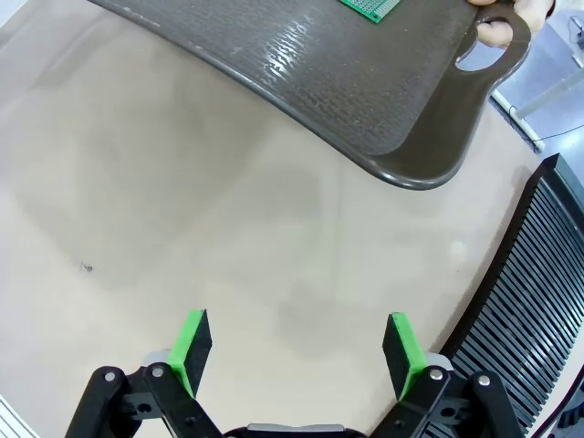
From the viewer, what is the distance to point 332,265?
26.9cm

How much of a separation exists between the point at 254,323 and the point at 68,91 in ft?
0.948

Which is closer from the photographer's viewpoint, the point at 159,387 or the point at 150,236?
the point at 159,387

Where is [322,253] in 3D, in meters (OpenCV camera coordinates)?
(0.025, 0.021, 0.269)

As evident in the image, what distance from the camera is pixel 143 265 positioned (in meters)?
0.245

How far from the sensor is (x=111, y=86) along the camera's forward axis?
0.261 metres

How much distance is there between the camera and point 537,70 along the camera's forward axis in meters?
1.429

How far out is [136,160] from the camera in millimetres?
256

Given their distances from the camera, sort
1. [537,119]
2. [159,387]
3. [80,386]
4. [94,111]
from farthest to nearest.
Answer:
[537,119], [94,111], [80,386], [159,387]

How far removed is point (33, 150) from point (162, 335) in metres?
0.220

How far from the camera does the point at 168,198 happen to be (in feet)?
0.839

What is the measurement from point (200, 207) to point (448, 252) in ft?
0.758

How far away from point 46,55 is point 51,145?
0.126 m

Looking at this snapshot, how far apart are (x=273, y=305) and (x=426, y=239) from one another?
0.153 meters

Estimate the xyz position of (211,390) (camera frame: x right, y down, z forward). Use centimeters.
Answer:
(-6.6, 13.2, 23.8)

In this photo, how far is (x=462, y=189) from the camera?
0.992ft

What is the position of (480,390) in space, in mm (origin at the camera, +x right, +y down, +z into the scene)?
(58, 50, 80)

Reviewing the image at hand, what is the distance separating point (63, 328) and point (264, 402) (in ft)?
0.609

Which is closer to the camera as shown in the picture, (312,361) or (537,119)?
(312,361)

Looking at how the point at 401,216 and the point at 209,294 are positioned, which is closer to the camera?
the point at 209,294

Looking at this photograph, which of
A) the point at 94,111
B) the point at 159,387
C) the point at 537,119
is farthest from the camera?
the point at 537,119

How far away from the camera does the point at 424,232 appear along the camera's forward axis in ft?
0.943

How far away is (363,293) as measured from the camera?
269mm
